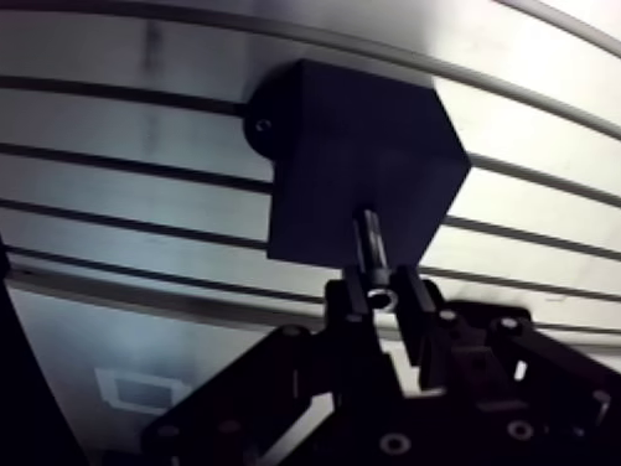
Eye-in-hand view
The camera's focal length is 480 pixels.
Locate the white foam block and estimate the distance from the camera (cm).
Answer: I can't see the white foam block here.
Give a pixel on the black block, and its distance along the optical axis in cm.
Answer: (357, 155), 19 cm
